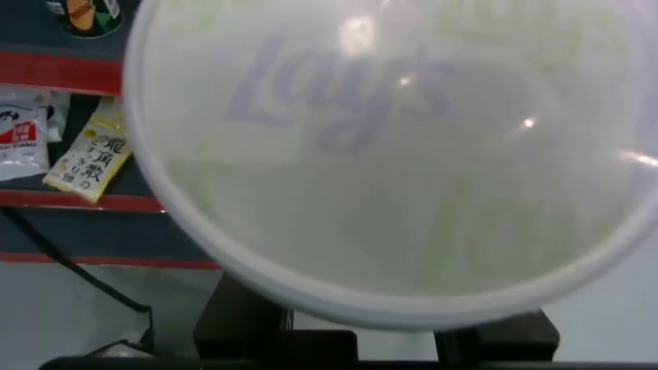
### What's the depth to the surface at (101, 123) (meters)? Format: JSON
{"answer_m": 0.771}

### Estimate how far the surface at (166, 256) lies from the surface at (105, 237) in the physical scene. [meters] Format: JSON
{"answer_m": 0.203}

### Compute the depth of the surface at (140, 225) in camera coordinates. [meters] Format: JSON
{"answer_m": 1.080}

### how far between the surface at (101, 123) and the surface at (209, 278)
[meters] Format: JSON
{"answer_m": 0.606}

